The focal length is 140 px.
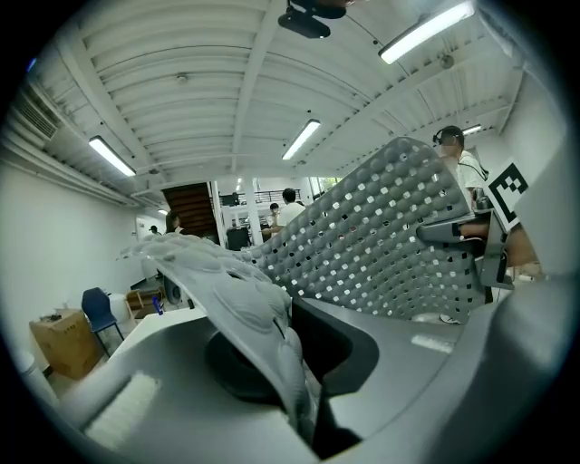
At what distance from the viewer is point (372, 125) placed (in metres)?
2.131

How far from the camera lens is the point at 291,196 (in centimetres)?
204.7

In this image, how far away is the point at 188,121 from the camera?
1.348 m

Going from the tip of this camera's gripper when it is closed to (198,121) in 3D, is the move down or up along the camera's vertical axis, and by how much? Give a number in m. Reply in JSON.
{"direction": "up", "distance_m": 1.615}

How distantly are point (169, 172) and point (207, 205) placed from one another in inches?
60.32

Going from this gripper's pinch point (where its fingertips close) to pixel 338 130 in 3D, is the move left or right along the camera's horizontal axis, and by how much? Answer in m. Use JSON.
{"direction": "right", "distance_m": 0.942}

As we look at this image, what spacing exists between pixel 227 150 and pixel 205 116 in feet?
3.314

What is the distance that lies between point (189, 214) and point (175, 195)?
73.8 cm

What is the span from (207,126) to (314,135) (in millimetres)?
1985

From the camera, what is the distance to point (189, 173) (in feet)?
8.524

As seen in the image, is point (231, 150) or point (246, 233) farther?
point (246, 233)

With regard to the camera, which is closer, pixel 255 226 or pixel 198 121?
pixel 198 121

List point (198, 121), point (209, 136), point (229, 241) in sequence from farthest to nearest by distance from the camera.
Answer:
point (229, 241)
point (209, 136)
point (198, 121)

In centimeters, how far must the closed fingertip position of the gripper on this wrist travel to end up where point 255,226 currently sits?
338.2

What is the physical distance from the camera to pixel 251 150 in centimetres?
262.8

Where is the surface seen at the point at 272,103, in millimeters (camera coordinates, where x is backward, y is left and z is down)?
(-1497, 254, -1778)

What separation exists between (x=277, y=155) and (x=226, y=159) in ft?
3.924

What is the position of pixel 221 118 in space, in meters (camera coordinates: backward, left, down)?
(-1.521, 0.995, -1.626)

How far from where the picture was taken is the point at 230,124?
5.609 ft

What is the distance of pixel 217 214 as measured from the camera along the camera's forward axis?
11.275 ft

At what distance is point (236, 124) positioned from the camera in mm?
1633

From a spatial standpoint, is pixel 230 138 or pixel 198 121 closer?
pixel 198 121

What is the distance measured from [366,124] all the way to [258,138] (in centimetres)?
214.8

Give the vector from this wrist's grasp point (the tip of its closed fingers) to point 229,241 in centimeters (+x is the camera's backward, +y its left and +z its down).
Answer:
(-321.2, 156.2, 23.0)

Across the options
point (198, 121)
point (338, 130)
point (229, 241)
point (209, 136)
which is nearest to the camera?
point (198, 121)

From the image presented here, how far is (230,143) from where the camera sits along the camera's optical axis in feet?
7.186

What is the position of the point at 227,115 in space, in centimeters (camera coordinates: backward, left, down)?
(-150.6, 90.6, -164.7)
